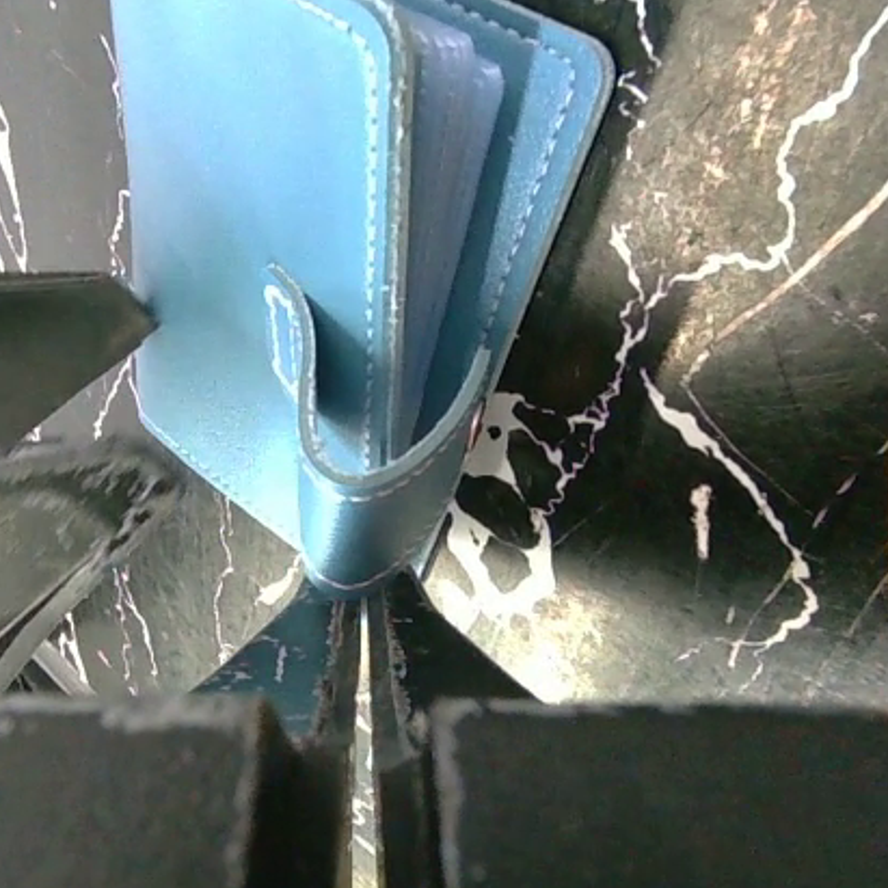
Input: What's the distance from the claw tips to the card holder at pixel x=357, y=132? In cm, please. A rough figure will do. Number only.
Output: 8
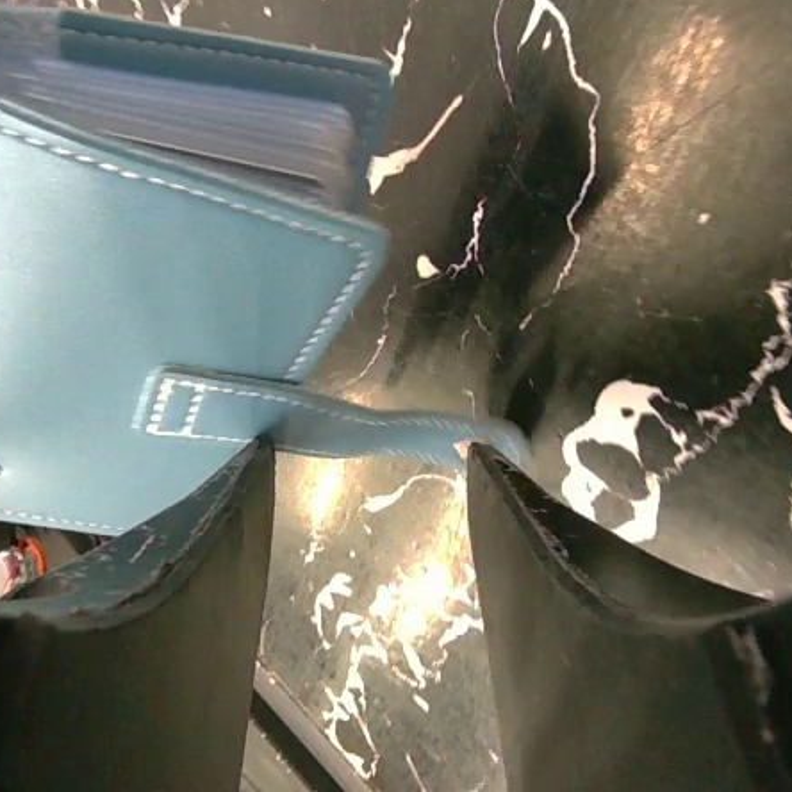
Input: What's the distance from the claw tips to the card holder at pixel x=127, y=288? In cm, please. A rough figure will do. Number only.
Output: 6
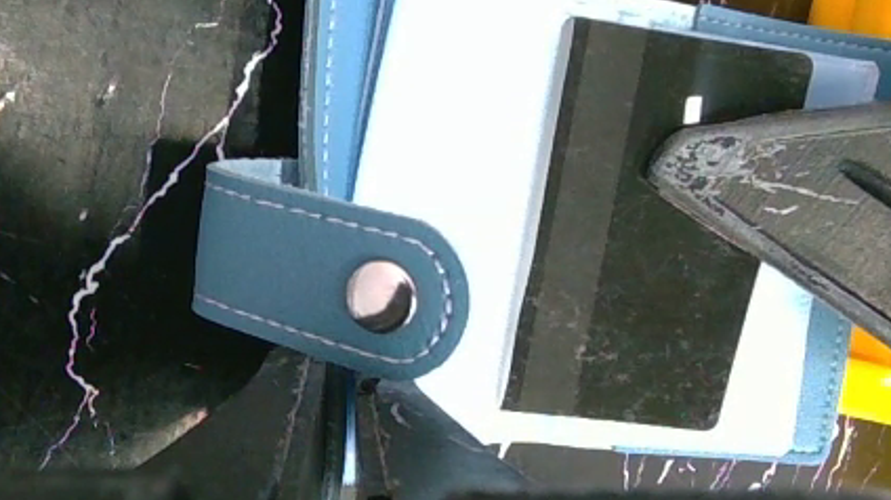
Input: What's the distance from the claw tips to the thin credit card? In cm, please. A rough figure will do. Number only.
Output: 7
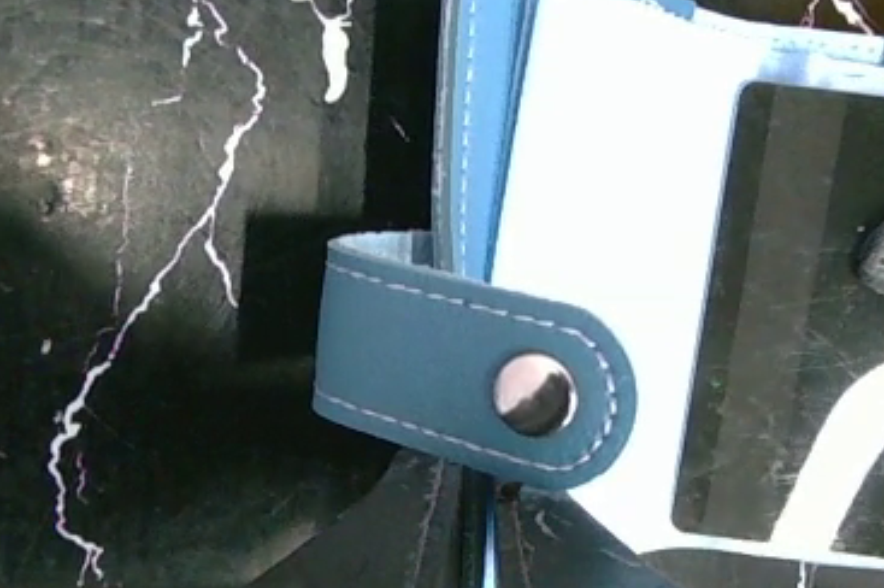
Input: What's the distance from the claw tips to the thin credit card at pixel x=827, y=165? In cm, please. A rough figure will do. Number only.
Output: 8
